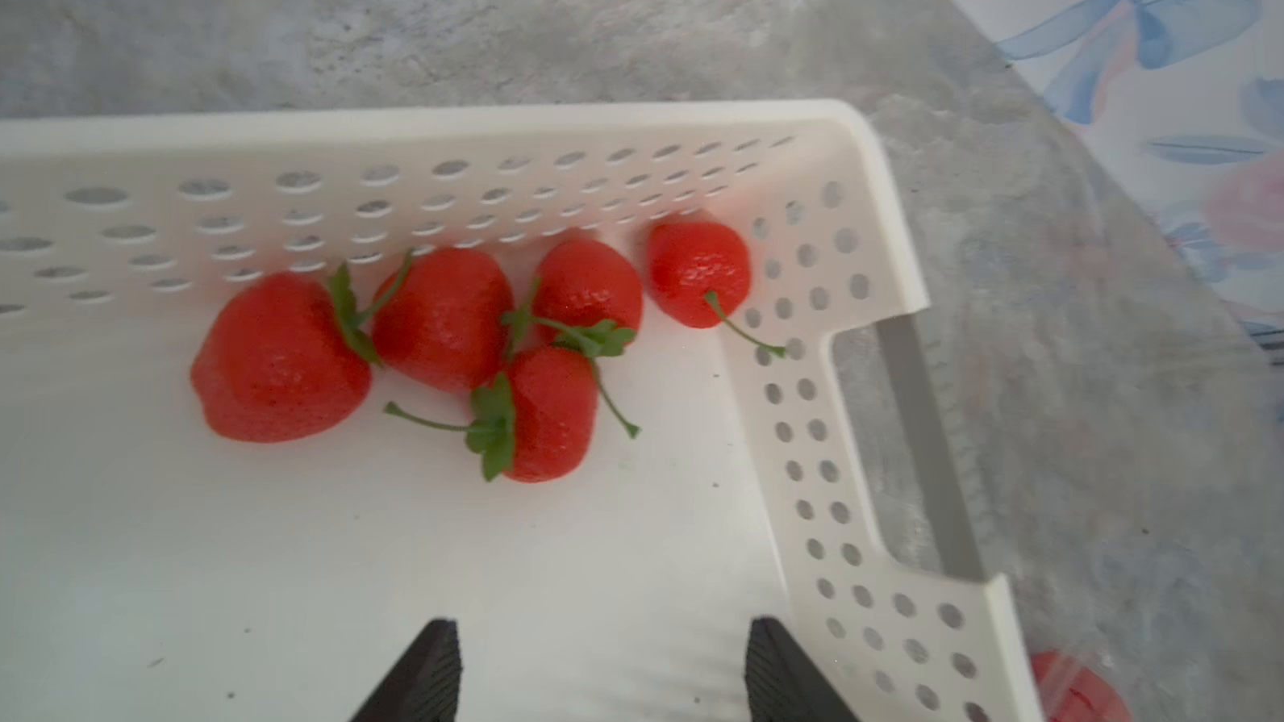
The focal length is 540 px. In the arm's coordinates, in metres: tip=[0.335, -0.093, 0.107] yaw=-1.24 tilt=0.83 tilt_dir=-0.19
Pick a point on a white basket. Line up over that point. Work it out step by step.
White basket: at (136, 599)
Spot straight below the gripper: (470, 561)
Error right in the image: about -0.084 m
Error up in the image: about -0.002 m
Image right, in the arm's axes = (cos(yaw), sin(yaw)) = (cos(-1.24), sin(-1.24)) = (0.325, -0.946)
Image up, in the arm's axes = (-sin(yaw), cos(yaw)) = (0.946, 0.325)
Move = error right * image right + error up * image up = -0.084 * (0.325, -0.946) + (-0.002) * (0.946, 0.325) = (-0.029, 0.079) m
New position = tip + move = (0.335, -0.093) + (-0.029, 0.079) = (0.306, -0.014) m
Distance to move = sqrt((-0.029)^2 + 0.079^2) = 0.084 m
Already lined up (within 0.02 m)? 0.084 >= 0.02, so no
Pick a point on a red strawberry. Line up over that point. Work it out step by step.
Red strawberry: at (701, 264)
Spot straight below the gripper: (470, 561)
Error right in the image: about 0.068 m
Error up in the image: about 0.093 m
Image right, in the arm's axes = (cos(yaw), sin(yaw)) = (cos(-1.24), sin(-1.24)) = (0.325, -0.946)
Image up, in the arm's axes = (-sin(yaw), cos(yaw)) = (0.946, 0.325)
Move = error right * image right + error up * image up = 0.068 * (0.325, -0.946) + 0.093 * (0.946, 0.325) = (0.110, -0.034) m
New position = tip + move = (0.335, -0.093) + (0.110, -0.034) = (0.445, -0.127) m
Distance to move = sqrt(0.110^2 + (-0.034)^2) = 0.115 m
Already lined up (within 0.02 m)? 0.115 >= 0.02, so no
